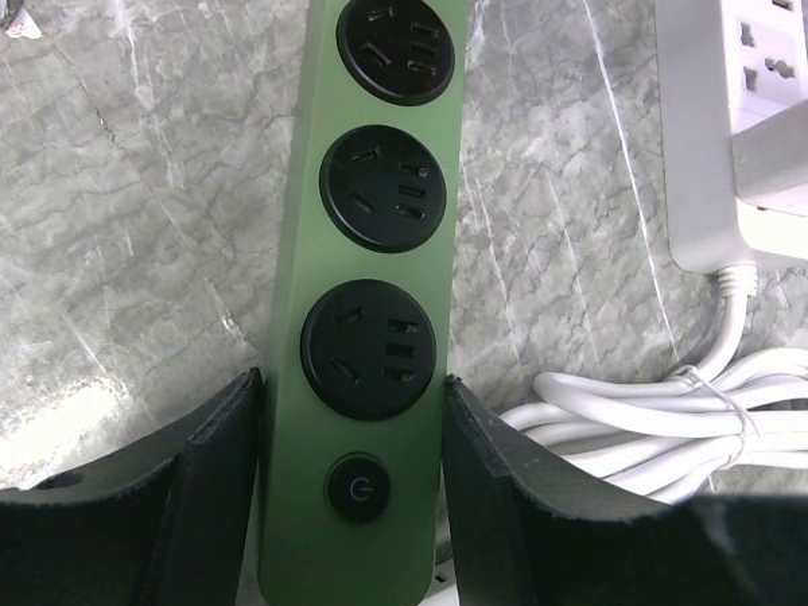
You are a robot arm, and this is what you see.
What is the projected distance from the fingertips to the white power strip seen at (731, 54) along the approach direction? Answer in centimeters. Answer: Around 13.3 cm.
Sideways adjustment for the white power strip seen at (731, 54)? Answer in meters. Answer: Right: 0.144 m.
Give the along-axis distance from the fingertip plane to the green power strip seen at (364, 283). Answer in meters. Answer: Around 0.008 m.
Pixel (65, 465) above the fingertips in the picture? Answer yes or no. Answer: No.
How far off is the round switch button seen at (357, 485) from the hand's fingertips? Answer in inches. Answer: Around 1.3 in.
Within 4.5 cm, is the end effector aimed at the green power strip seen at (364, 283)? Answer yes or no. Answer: Yes.
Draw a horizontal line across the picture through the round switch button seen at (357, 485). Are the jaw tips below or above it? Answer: Above.
